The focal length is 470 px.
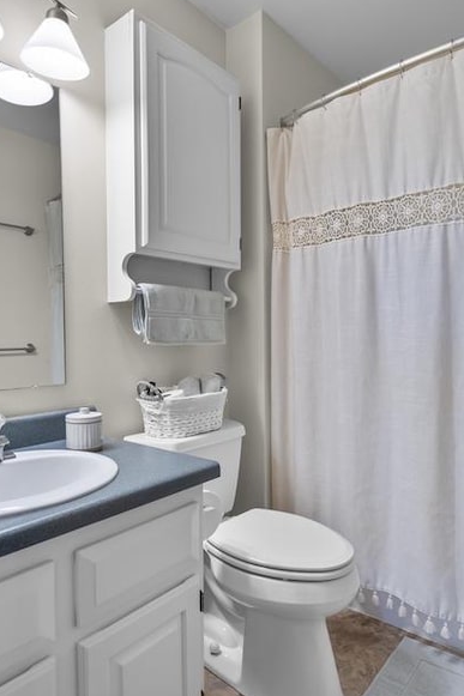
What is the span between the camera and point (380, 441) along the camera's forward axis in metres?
1.69

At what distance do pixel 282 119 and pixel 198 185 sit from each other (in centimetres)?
58

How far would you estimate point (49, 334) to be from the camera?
4.56 ft

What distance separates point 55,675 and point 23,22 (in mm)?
1608

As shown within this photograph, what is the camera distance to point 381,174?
1.64m

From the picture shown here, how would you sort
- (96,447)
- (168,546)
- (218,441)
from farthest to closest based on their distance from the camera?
1. (218,441)
2. (96,447)
3. (168,546)

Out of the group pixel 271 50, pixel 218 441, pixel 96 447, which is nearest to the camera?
pixel 96 447

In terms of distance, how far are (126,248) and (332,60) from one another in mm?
1548

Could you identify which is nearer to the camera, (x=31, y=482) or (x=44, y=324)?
(x=31, y=482)

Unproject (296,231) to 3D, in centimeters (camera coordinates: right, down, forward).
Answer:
(26, -47, 188)

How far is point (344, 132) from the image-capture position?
173cm

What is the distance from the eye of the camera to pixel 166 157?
5.03 ft

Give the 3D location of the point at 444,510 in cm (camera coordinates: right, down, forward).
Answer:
(70, 54, 156)

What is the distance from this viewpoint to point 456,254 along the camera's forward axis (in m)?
1.50

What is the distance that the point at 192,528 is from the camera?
3.69 feet

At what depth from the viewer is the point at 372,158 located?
1658 mm

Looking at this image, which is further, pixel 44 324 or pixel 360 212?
pixel 360 212

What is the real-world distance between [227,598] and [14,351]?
1.01 meters

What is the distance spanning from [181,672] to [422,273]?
134 cm

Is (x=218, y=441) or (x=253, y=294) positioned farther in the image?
(x=253, y=294)

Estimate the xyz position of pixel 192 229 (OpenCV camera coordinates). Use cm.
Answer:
(-14, -42, 164)

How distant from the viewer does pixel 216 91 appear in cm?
172

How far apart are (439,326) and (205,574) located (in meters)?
1.13
